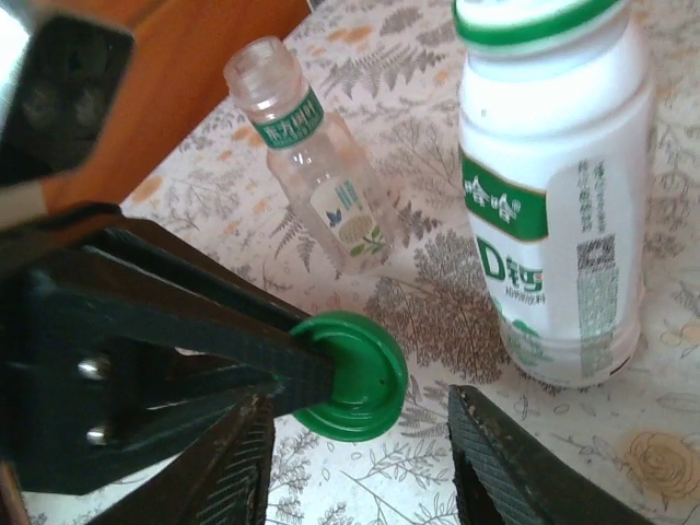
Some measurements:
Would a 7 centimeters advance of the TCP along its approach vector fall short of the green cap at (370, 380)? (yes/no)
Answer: no
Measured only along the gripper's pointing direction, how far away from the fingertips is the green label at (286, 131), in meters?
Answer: 0.170
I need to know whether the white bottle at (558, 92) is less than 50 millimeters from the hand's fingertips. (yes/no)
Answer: no
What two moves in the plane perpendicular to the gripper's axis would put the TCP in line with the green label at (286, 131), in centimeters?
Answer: left: 3.9, up: 3.2
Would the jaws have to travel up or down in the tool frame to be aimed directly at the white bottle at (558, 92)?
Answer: up
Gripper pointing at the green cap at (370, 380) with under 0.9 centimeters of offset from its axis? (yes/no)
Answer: no
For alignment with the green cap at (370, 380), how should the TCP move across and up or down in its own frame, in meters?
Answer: right: 0.004, down: 0.020
